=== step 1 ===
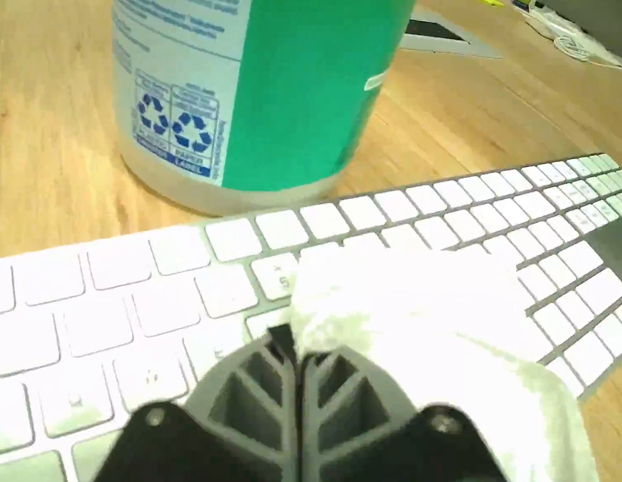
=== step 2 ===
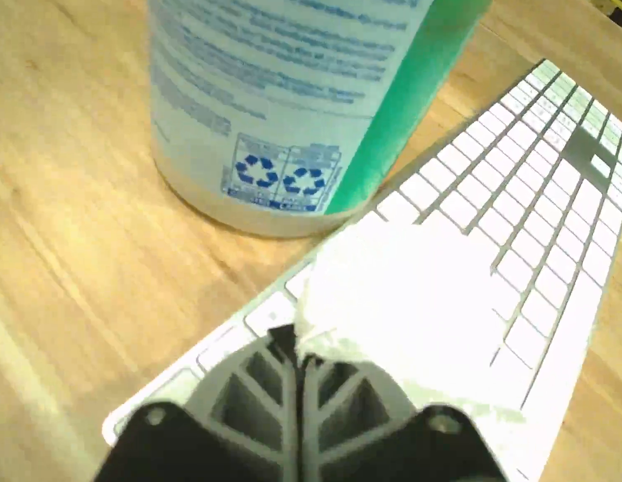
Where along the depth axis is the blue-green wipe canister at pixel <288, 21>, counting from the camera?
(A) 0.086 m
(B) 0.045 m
(A) 0.086 m
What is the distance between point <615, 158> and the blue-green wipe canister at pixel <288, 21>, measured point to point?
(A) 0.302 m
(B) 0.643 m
(A) 0.302 m
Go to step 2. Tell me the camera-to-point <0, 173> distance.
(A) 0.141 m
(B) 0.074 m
(A) 0.141 m
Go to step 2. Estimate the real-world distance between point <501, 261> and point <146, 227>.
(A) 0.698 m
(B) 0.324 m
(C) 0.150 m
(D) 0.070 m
(C) 0.150 m
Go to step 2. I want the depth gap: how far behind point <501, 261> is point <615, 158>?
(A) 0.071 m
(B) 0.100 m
(B) 0.100 m
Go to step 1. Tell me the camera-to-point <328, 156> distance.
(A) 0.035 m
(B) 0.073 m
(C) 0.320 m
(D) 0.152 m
(D) 0.152 m
